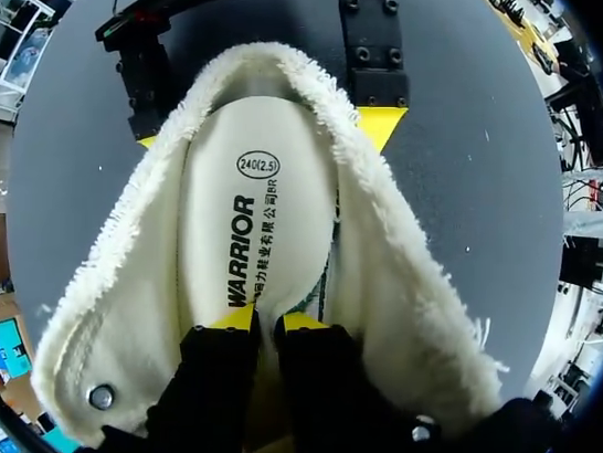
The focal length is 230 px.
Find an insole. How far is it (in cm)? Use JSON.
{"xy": [260, 181], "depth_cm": 9.6}
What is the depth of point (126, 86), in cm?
8.2
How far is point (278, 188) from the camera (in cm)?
9.5
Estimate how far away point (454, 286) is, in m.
0.101
